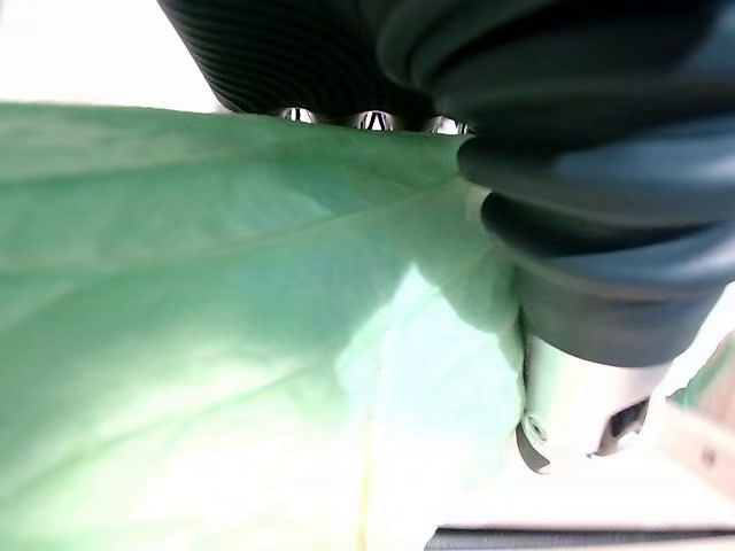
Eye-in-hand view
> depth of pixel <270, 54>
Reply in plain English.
That's 69 mm.
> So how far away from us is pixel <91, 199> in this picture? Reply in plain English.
Its depth is about 74 mm.
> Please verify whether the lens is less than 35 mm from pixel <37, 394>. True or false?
false
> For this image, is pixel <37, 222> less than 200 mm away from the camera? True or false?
true
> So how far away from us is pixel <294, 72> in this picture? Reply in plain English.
That's 73 mm.
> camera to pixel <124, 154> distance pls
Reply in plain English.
Around 75 mm.
